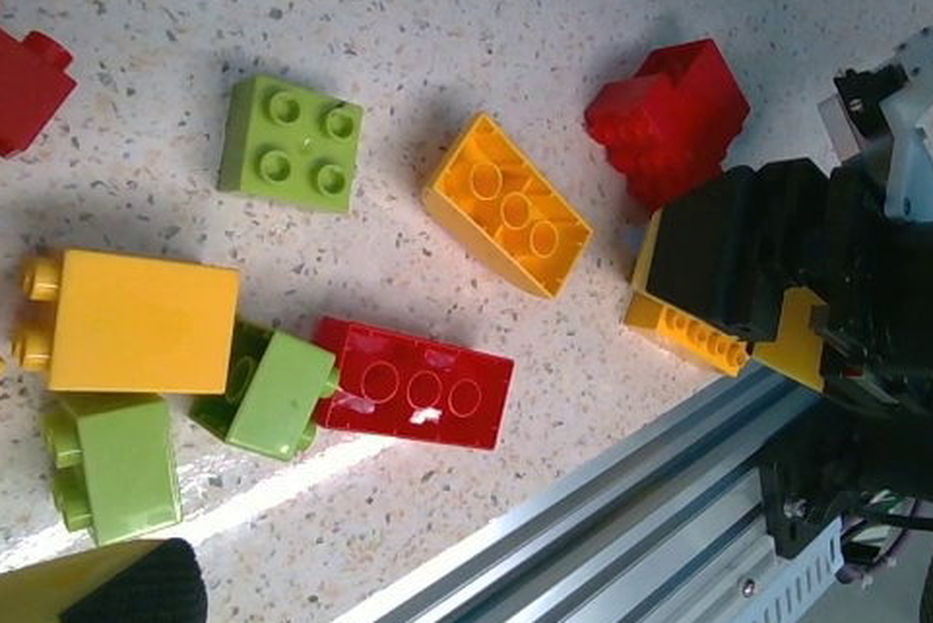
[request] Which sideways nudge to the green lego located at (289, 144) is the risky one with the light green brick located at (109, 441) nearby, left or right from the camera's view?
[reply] left
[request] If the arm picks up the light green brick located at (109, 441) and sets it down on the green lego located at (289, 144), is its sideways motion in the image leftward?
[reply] no
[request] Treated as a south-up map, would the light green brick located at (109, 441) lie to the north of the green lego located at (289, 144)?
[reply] yes
